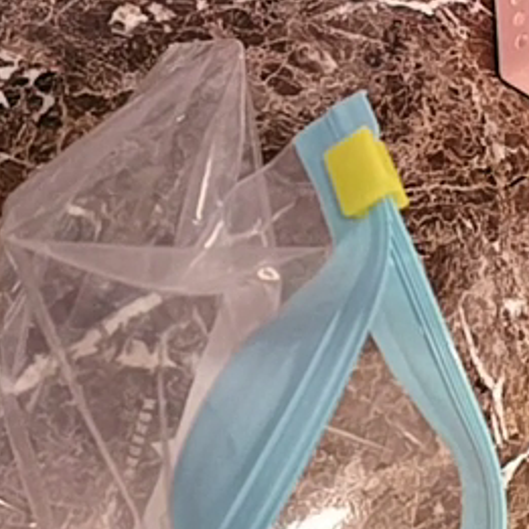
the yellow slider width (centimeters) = 1.1
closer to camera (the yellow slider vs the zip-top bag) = yellow slider
